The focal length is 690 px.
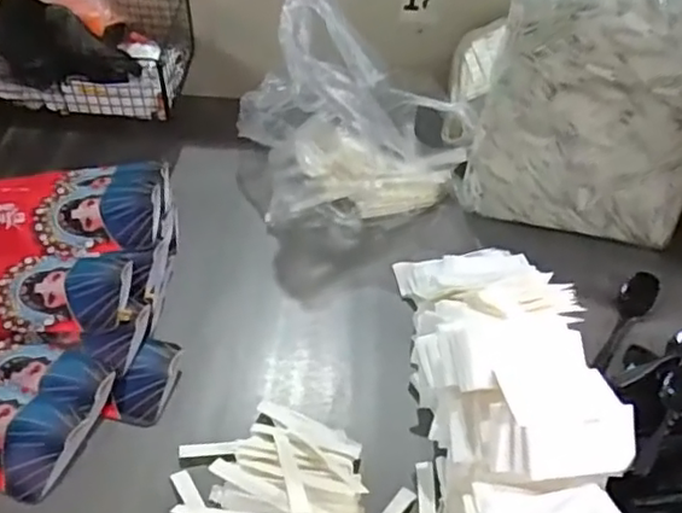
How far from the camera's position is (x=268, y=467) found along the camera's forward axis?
0.506 meters

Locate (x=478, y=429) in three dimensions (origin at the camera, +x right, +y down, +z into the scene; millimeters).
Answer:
(96, 121, 482)

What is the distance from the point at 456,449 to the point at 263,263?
1.004 ft

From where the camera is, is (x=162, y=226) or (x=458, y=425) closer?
(x=458, y=425)

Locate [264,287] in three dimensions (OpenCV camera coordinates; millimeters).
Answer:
(-77, 32, 690)

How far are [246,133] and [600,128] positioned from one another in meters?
0.397

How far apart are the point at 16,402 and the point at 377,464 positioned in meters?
0.299

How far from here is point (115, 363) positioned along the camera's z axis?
575mm

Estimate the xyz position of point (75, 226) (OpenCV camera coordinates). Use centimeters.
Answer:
(-25.1, -2.8, 64.5)

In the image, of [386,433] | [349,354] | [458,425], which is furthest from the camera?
[349,354]

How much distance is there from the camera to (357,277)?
0.706 m

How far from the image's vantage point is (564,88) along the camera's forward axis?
0.694 metres

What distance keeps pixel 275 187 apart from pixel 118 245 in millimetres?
205

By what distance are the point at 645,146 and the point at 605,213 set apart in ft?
0.259

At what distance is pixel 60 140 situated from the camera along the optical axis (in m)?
0.829

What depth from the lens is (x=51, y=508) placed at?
50.7 centimetres

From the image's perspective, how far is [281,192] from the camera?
2.529ft

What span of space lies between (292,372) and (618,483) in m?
0.285

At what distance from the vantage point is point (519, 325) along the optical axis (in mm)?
566

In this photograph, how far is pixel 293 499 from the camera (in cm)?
47.9

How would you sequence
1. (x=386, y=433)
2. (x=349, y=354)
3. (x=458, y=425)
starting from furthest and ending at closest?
(x=349, y=354)
(x=386, y=433)
(x=458, y=425)

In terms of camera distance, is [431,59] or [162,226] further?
[431,59]

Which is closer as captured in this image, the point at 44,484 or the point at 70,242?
the point at 44,484
